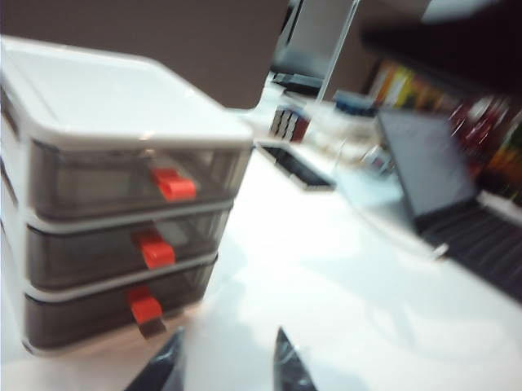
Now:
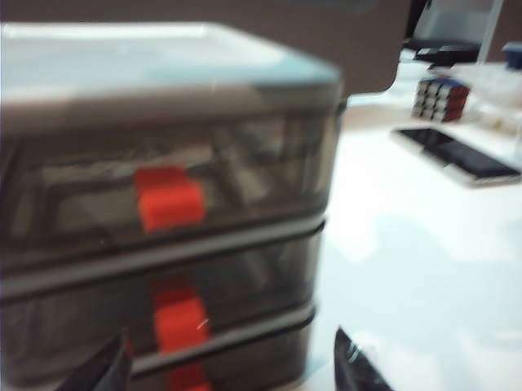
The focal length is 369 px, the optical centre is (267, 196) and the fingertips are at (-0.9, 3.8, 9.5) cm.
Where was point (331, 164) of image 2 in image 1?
[241, 176]
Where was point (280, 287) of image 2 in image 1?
[199, 241]
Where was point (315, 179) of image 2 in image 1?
[230, 181]
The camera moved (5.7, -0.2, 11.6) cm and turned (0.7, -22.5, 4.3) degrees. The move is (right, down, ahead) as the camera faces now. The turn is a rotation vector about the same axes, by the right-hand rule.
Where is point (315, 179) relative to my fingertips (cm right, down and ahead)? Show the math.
In image 1: (230, 181)
Lens distortion: small
Corrected for the turn = (230, 181) rotated by (-0.7, 22.5, -4.3) degrees = (377, 182)
Shift in x = 377 - 315 = 62 px
Pixels from centre = 377 - 267 = 110 px
Depth = (focal length × move right - pixels from centre × move ahead) / shift = (369 × 5.7 - 110 × 11.6) / 62 = (2103.3 - 1276) / 62 = 827.3 / 62 = 13.3 cm
Right of the camera = (x - centre x) × depth / focal length = (315 - 267) × 13.3 / 369 = 1.7 cm
Down from the camera = (y - centre y) × depth / focal length = (179 - 196) × 13.3 / 369 = -0.6 cm
From the fingertips = (right, down, depth) - fingertips = (1.7, -0.6, 13.3) - (-0.9, 3.8, 9.5) = (2.6, -4.4, 3.8) cm
Would the fingertips close on that exact spot? no
